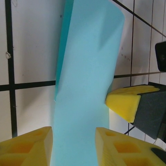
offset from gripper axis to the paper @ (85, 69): 1 in right, 1 in up
